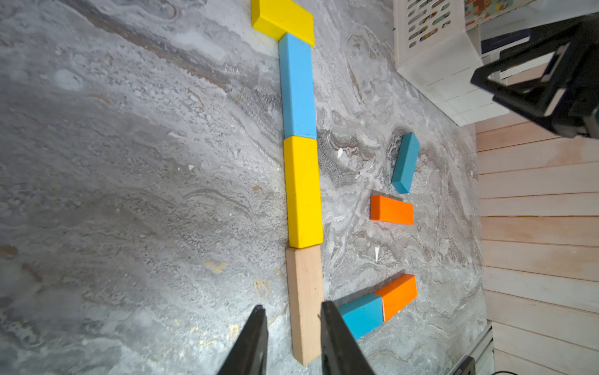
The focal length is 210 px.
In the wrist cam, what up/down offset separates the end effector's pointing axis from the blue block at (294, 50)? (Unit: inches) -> 4.3 inches up
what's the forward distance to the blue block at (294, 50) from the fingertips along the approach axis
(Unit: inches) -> 6.1 inches
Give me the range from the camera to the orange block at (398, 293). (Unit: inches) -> 10.5 inches
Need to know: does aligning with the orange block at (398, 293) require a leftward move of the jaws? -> no
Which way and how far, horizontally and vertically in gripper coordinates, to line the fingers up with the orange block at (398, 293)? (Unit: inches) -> 5.2 inches right, 5.6 inches down
